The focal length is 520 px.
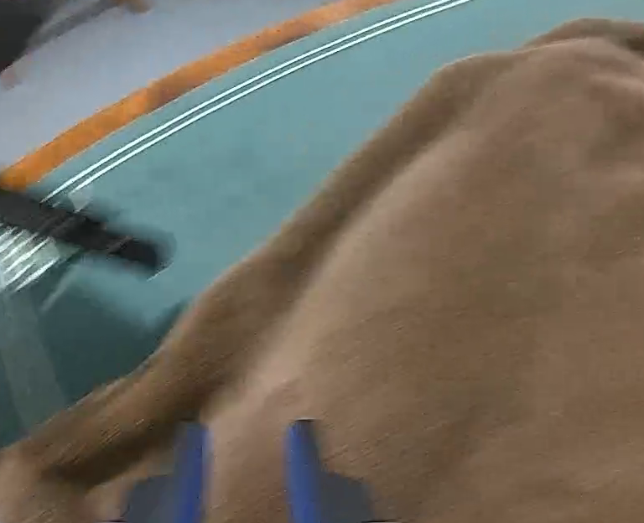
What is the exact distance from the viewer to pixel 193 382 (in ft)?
0.67

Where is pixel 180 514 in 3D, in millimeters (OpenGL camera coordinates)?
(-24, -45, -82)

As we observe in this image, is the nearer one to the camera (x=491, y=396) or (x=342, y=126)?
(x=491, y=396)

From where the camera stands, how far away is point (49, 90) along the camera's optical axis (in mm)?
1957

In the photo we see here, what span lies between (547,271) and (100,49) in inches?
95.32

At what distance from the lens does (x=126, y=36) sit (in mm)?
2164

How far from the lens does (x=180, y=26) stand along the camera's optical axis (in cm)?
213.1

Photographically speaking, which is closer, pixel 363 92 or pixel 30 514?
pixel 30 514

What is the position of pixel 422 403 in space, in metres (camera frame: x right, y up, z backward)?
(0.038, -0.052, -0.186)

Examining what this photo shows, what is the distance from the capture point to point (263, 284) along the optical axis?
9.06 inches

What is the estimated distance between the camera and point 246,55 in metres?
0.41

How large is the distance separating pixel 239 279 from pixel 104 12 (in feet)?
9.43

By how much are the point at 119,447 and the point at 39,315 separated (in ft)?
0.37

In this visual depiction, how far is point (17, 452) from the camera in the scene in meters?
0.18

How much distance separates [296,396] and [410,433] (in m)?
0.05

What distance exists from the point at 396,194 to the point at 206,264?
10.3cm

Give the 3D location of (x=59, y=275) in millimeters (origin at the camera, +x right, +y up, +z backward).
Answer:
(-152, -6, -274)

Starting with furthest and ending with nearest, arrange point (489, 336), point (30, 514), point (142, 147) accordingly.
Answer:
1. point (142, 147)
2. point (489, 336)
3. point (30, 514)

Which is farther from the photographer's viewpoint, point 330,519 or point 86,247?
point 86,247

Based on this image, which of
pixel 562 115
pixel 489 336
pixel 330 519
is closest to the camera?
pixel 330 519

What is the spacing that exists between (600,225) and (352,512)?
0.21 meters

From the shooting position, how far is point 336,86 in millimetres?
353

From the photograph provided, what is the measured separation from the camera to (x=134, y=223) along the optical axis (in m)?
0.29
